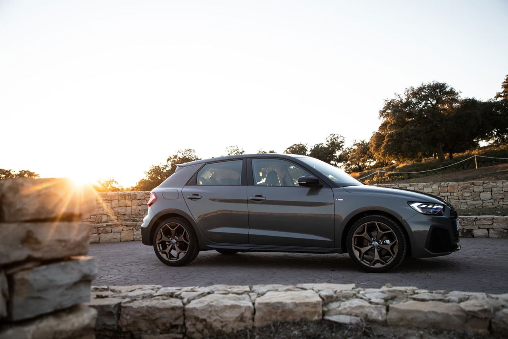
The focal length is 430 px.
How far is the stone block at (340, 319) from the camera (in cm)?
346.1
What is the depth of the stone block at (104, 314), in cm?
369.9
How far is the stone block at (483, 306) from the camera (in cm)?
333.8
